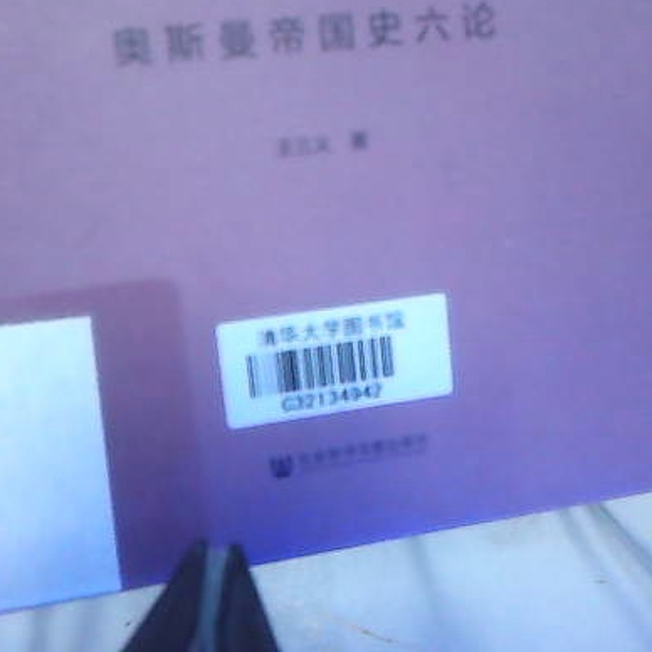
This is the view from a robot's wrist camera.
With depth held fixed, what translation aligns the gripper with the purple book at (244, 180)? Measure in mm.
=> right by 1, then up by 30
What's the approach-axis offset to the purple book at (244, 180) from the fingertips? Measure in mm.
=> 48
